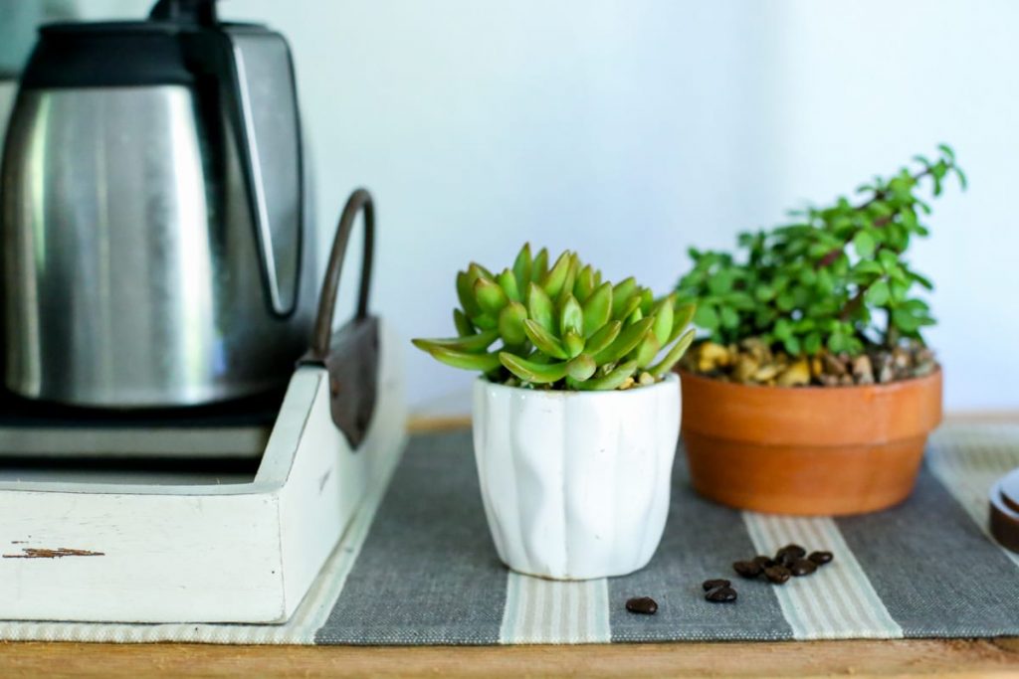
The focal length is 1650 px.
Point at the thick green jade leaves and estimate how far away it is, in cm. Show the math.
Position in the image: (560, 326)
Opposite edges: (414, 340), (691, 336)
Apparent size = √((691 - 414)² + (340 - 336)²) = 277 px
Physical size ≈ 12.8 cm
Depth = focal length × physical size / apparent size = 1650 × 12.8 / 277 = 76.2 cm
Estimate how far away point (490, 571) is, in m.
0.794
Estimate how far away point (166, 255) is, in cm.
79.1
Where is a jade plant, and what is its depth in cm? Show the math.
Position in the image: (824, 285)
Opposite edges: (686, 363), (965, 185)
Apparent size = √((965 - 686)² + (363 - 185)²) = 331 px
Physical size ≈ 17.2 cm
Depth = focal length × physical size / apparent size = 1650 × 17.2 / 331 = 85.7 cm
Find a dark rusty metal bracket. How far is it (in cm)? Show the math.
Position in the image: (353, 337)
Opposite edges: (351, 447), (355, 190)
Apparent size = √((355 - 351)² + (447 - 190)²) = 257 px
Physical size ≈ 13.1 cm
Depth = focal length × physical size / apparent size = 1650 × 13.1 / 257 = 84.1 cm
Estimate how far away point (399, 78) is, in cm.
103.5
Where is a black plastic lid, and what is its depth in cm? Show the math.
Position in the image: (107, 56)
Opposite edges: (30, 60), (182, 52)
Apparent size = √((182 - 30)² + (60 - 52)²) = 152 px
Physical size ≈ 7.3 cm
Depth = focal length × physical size / apparent size = 1650 × 7.3 / 152 = 79.2 cm
